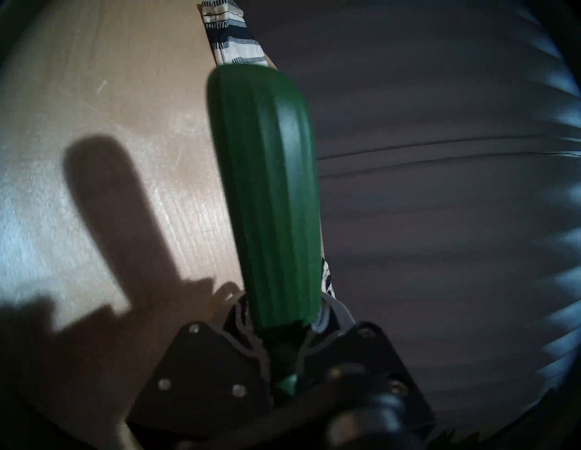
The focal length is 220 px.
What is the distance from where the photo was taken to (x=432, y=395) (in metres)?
1.034

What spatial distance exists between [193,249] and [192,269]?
11 millimetres

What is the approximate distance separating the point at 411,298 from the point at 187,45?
48.30 inches

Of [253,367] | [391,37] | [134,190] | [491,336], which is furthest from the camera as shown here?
[491,336]

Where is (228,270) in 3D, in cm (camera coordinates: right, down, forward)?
(-4.1, 3.3, 15.2)

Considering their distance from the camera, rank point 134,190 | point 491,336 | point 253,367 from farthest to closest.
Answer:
1. point 491,336
2. point 134,190
3. point 253,367

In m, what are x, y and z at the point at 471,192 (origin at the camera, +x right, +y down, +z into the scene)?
(0.806, -0.137, 0.859)

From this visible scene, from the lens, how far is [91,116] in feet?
0.236

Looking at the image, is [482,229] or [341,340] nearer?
[341,340]

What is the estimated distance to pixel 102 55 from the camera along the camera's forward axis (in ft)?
0.234

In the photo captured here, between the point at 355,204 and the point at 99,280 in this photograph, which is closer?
the point at 99,280

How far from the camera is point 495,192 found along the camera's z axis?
0.825 metres

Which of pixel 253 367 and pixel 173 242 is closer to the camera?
pixel 253 367

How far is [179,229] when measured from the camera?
0.376 ft

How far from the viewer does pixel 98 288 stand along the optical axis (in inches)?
2.85

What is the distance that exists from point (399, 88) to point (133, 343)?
113.9 centimetres

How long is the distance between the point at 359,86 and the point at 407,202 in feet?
1.815

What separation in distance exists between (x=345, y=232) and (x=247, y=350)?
3.401 feet

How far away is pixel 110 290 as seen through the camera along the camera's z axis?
0.077m

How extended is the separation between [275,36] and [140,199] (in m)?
1.247

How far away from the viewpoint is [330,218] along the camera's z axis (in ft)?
3.518

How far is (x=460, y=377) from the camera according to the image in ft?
3.196

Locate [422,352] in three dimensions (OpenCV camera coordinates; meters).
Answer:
(0.710, 0.677, 1.033)
